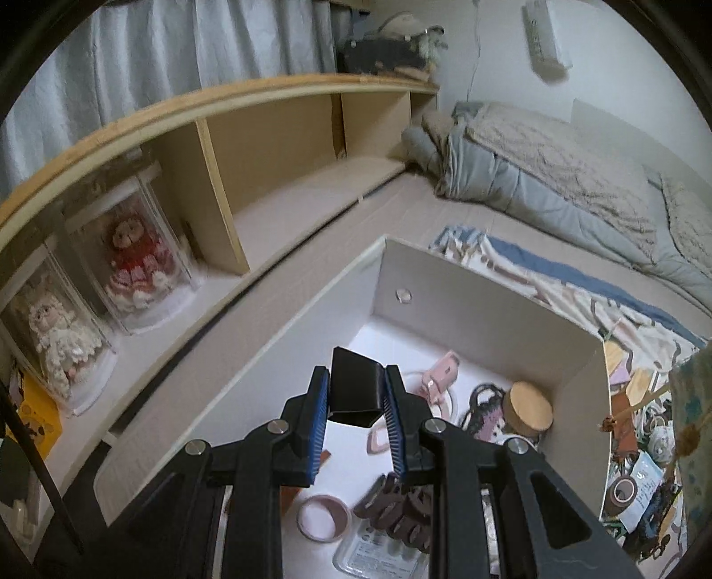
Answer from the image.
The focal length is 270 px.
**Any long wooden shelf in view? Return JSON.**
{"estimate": true}

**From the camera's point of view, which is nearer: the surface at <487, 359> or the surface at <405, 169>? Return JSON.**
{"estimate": "surface at <487, 359>"}

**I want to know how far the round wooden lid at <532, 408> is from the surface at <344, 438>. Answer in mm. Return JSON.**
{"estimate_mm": 202}

